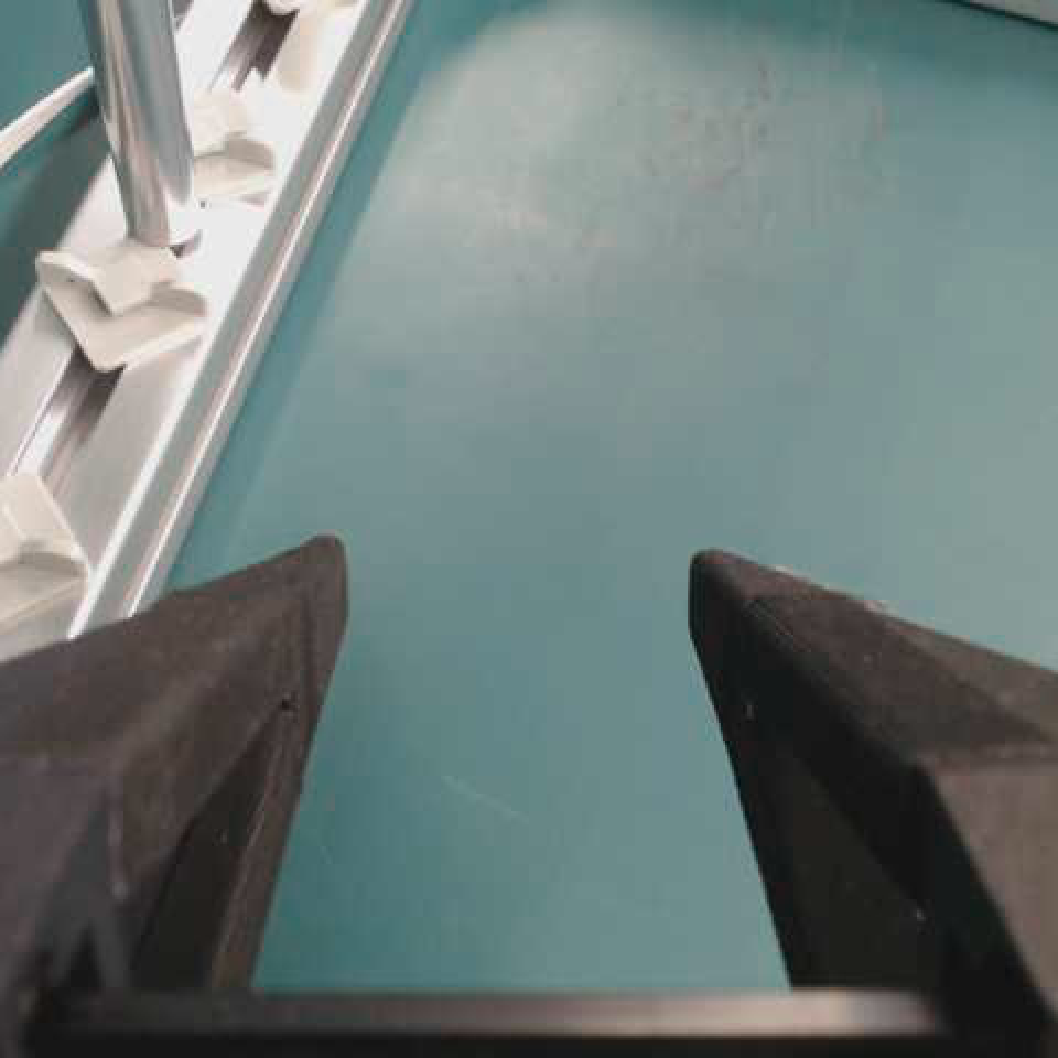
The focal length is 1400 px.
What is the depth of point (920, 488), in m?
0.253
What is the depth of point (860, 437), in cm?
25.7
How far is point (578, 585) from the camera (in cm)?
23.7
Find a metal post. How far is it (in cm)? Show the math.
Position in the image: (126, 31)
Opposite edges: (106, 126), (183, 115)
Size in pixels = sqrt((183 - 106)**2 + (126 - 115)**2) = 78 px
Actual size ~ 1.1 cm
Depth = focal length * actual size / size in pixels = 1400 * 1.1 / 78 = 19.7 cm
